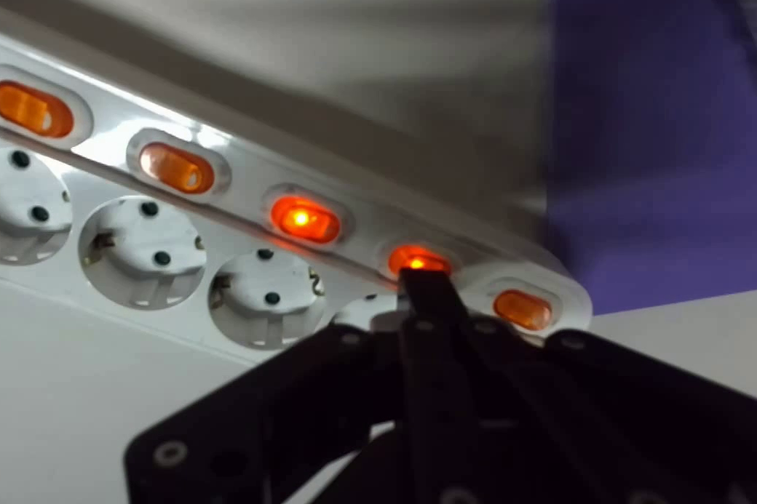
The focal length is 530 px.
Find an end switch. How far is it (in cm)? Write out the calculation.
Pixel: (522, 309)
Edge pixels: (495, 297), (551, 321)
Span in pixels = sqrt((551 - 495)^2 + (321 - 297)^2) = 61 px
Real span ≈ 2.2 cm
Depth = focal length * real span / span in pixels = 530 * 2.2 / 61 = 19.1 cm
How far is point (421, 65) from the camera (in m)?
0.185
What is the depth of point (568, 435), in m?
0.084
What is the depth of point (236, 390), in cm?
10.1
